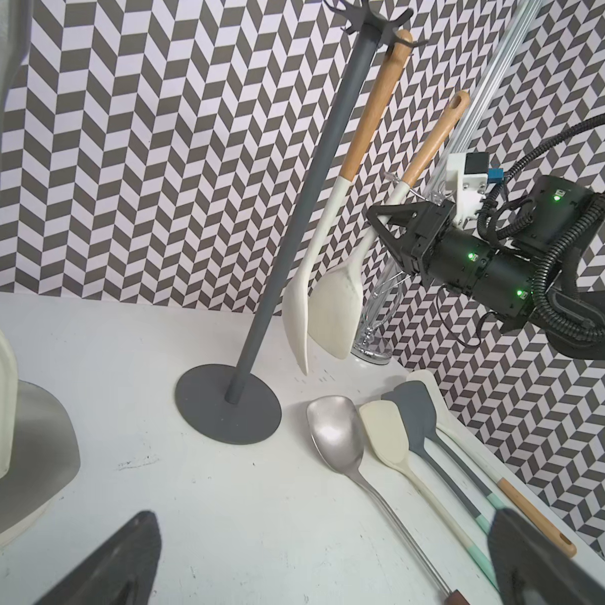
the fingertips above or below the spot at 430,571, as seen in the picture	above
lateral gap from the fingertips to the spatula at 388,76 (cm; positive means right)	7.4
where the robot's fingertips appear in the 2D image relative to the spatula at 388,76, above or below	below
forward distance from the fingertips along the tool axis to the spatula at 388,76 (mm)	315
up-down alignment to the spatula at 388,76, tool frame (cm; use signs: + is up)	13.9
